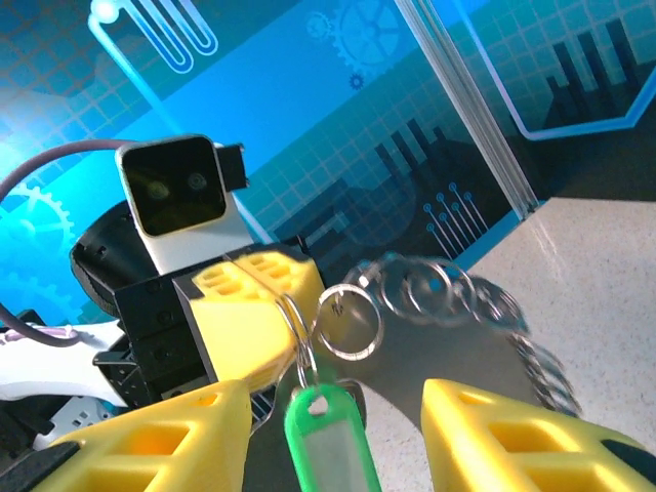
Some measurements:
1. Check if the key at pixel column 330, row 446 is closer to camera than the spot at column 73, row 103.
Yes
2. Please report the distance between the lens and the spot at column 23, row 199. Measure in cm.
66.3 centimeters
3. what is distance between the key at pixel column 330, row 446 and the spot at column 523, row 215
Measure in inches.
35.5 inches
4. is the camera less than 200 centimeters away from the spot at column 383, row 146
Yes
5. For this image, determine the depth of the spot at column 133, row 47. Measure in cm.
66.9 centimeters
